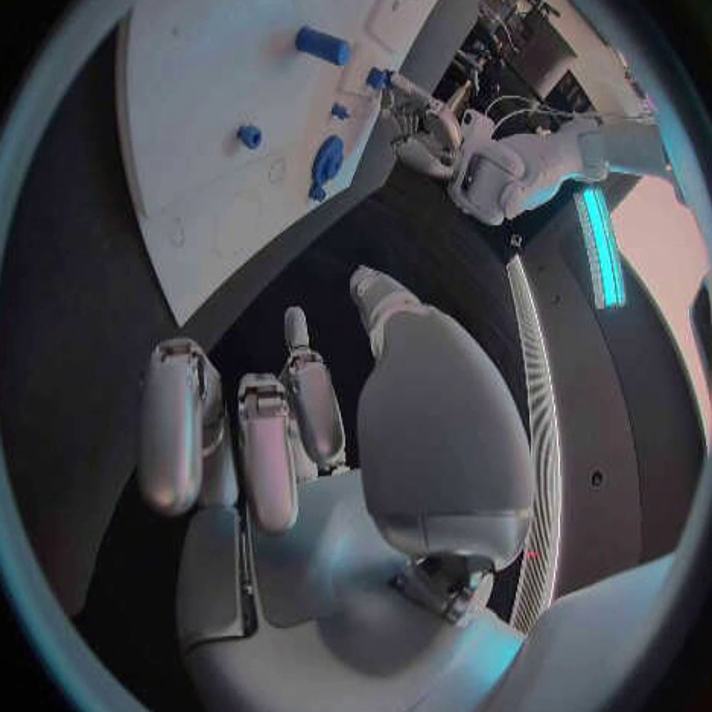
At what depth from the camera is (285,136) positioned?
0.14 meters

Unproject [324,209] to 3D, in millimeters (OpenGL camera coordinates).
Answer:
(-61, 233, -360)

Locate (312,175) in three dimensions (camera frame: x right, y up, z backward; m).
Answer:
(-0.058, 0.197, -0.232)

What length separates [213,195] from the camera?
4.51 inches

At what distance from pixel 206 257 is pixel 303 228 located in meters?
0.22

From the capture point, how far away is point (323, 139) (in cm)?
19.7

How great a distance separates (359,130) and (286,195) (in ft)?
0.57

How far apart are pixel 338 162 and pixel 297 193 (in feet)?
0.24

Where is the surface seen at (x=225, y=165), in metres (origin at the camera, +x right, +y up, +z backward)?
(-0.096, 0.114, -0.107)

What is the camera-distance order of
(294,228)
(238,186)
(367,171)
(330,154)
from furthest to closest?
(367,171) > (294,228) > (330,154) > (238,186)

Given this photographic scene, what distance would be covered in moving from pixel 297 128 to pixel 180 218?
132 millimetres

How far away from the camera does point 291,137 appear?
0.491 ft

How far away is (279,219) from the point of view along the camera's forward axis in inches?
9.17

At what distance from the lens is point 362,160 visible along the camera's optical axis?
1.193 ft

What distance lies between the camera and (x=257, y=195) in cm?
16.5

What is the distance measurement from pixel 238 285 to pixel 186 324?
0.09 m

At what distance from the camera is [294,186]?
21.5 cm

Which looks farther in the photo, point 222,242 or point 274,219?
point 274,219

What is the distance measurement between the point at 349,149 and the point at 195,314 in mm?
310

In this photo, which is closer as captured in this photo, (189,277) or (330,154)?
(189,277)

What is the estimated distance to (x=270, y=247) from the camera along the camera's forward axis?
0.26m

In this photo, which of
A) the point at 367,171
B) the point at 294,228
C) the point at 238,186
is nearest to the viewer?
the point at 238,186
